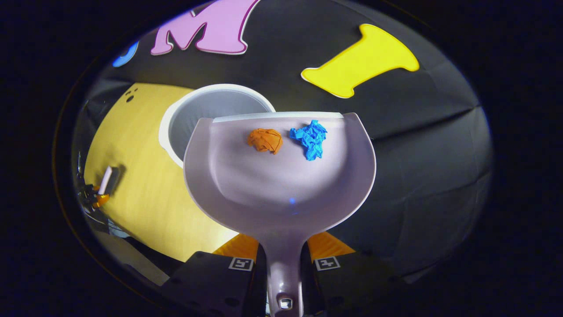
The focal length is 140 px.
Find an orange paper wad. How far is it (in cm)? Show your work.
Position in the image: (265, 139)
Endpoints: (248, 137), (282, 143)
Size in the image = sqrt((282 - 248)**2 + (143 - 137)**2) = 35 px
Real size ~ 4.2 cm
Distance from the camera = focal length * real size / size in the image = 140 * 4.2 / 35 = 16.8 cm
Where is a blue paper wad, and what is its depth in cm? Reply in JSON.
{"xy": [310, 139], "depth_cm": 15.7}
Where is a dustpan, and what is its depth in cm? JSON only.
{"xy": [281, 185], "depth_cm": 16.1}
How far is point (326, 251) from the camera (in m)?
0.077
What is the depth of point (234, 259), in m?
0.062
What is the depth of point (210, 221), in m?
0.314
